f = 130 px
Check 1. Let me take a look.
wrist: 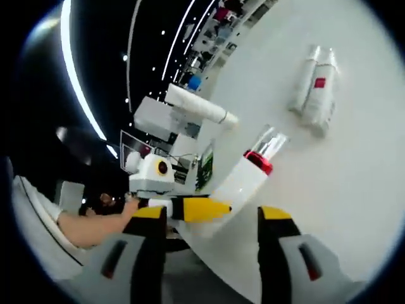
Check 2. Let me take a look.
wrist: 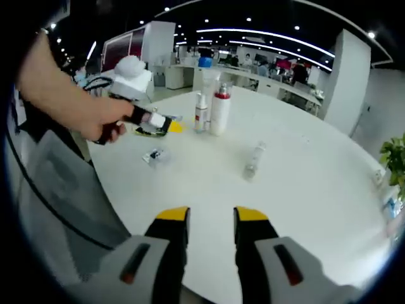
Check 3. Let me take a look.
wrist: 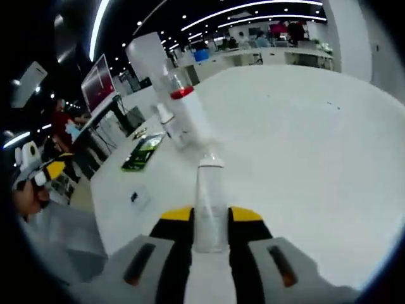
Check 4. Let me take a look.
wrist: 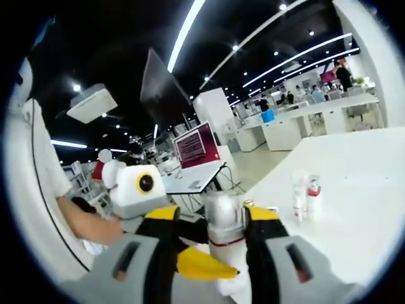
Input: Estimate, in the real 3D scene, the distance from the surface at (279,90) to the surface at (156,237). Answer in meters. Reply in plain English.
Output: ~6.340 m
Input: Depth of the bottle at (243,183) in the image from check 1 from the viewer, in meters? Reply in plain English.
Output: 0.127 m or so.
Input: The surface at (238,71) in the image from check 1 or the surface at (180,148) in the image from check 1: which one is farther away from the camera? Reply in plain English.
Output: I'd go with the surface at (180,148) in the image from check 1.
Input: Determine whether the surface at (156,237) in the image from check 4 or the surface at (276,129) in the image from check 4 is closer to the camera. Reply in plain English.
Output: Looks like the surface at (156,237) in the image from check 4.
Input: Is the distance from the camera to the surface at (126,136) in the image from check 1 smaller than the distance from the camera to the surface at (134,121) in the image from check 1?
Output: Yes.
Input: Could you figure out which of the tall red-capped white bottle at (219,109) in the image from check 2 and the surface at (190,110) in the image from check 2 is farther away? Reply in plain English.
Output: The surface at (190,110) in the image from check 2, it's more distant.
